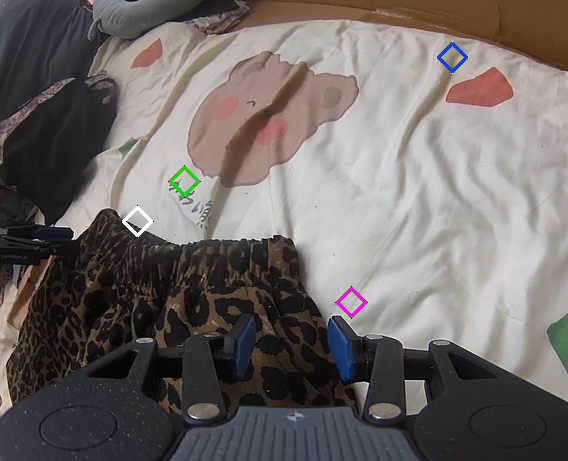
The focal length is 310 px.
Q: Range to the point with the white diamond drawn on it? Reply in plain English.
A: The camera sees the point with the white diamond drawn on it at a depth of 34.1 centimeters.
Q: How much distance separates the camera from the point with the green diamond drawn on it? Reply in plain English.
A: In camera coordinates, the point with the green diamond drawn on it has a depth of 33.3 centimeters.
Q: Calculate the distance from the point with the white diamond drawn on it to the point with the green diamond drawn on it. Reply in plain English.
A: The estimated distance from the point with the green diamond drawn on it to the point with the white diamond drawn on it is 7.6 centimeters.
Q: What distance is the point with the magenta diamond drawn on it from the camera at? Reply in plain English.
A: The point with the magenta diamond drawn on it is at a depth of 20.7 centimeters.
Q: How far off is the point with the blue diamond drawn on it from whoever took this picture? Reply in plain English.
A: The point with the blue diamond drawn on it lies at roughly 27.4 centimeters from the camera.
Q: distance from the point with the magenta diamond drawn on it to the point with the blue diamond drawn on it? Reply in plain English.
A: The distance of the point with the magenta diamond drawn on it from the point with the blue diamond drawn on it is about 29.3 centimeters.
